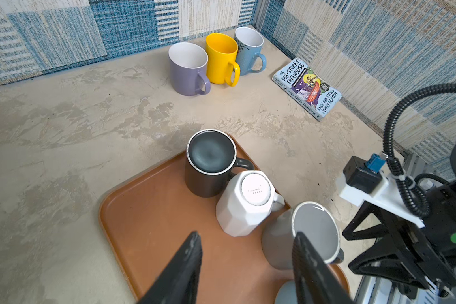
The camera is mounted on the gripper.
In a NumPy image array indexed as img[row, col] with row 0 at the top, is the row index of the book larger than that of the black mug at (211, 149)?
Answer: no
Suppose the picture is mirrored left-to-right. Is the book then to the left or right of the purple mug at (188, 59)?
Answer: left
If the image were mirrored left-to-right, which side would the book be on relative to the black mug at (211, 149), right or left?
Answer: left
